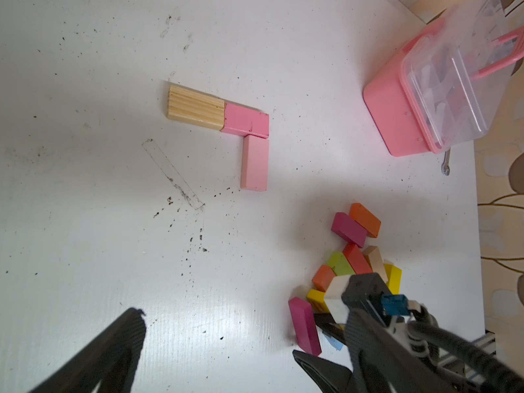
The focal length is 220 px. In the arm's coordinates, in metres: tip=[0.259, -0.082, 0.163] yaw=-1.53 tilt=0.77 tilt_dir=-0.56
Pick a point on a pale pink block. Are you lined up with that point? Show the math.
Pale pink block: at (255, 164)
Going straight down, the gripper lands at: (176, 267)
Gap right in the picture: about 0.082 m
Gap up in the picture: about 0.108 m
Picture right, in the arm's axes = (cos(yaw), sin(yaw)) = (cos(-1.53), sin(-1.53)) = (0.041, -0.999)
Picture up, in the arm's axes = (-sin(yaw), cos(yaw)) = (0.999, 0.041)
Move = gap right * picture right + gap up * picture up = 0.082 * (0.041, -0.999) + 0.108 * (0.999, 0.041) = (0.111, -0.077) m
New position = tip + move = (0.259, -0.082) + (0.111, -0.077) = (0.370, -0.159) m
Distance to move = sqrt(0.111^2 + (-0.077)^2) = 0.135 m
Lined up (within 0.02 m)? 0.135 >= 0.02, so no
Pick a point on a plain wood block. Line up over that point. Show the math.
Plain wood block: at (196, 108)
Going straight down, the gripper lands at: (176, 267)
Gap right in the picture: about 0.009 m
Gap up in the picture: about 0.156 m
Picture right, in the arm's axes = (cos(yaw), sin(yaw)) = (cos(-1.53), sin(-1.53)) = (0.041, -0.999)
Picture up, in the arm's axes = (-sin(yaw), cos(yaw)) = (0.999, 0.041)
Move = gap right * picture right + gap up * picture up = 0.009 * (0.041, -0.999) + 0.156 * (0.999, 0.041) = (0.156, -0.003) m
New position = tip + move = (0.259, -0.082) + (0.156, -0.003) = (0.415, -0.085) m
Distance to move = sqrt(0.156^2 + (-0.003)^2) = 0.156 m
Lined up before the move (within 0.02 m)? 0.156 >= 0.02, so no
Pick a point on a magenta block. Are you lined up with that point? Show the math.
Magenta block: at (346, 227)
Going straight down, the gripper lands at: (176, 267)
Gap right in the picture: about 0.241 m
Gap up in the picture: about 0.039 m
Picture right, in the arm's axes = (cos(yaw), sin(yaw)) = (cos(-1.53), sin(-1.53)) = (0.041, -0.999)
Picture up, in the arm's axes = (-sin(yaw), cos(yaw)) = (0.999, 0.041)
Move = gap right * picture right + gap up * picture up = 0.241 * (0.041, -0.999) + 0.039 * (0.999, 0.041) = (0.049, -0.239) m
New position = tip + move = (0.259, -0.082) + (0.049, -0.239) = (0.308, -0.321) m
Distance to move = sqrt(0.049^2 + (-0.239)^2) = 0.244 m
Lined up (within 0.02 m)? 0.244 >= 0.02, so no
